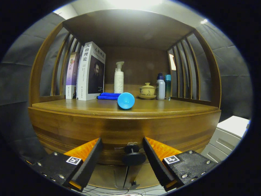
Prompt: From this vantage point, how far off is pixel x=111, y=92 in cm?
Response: Around 48.5cm

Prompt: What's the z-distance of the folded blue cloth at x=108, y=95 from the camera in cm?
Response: Around 34.1cm

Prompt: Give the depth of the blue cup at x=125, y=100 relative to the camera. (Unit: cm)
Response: Around 15.4cm

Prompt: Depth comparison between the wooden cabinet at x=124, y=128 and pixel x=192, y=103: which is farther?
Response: Pixel x=192, y=103

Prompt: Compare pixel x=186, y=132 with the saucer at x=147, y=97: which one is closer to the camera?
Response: Pixel x=186, y=132

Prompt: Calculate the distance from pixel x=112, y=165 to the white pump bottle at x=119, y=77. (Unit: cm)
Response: Around 36.6cm

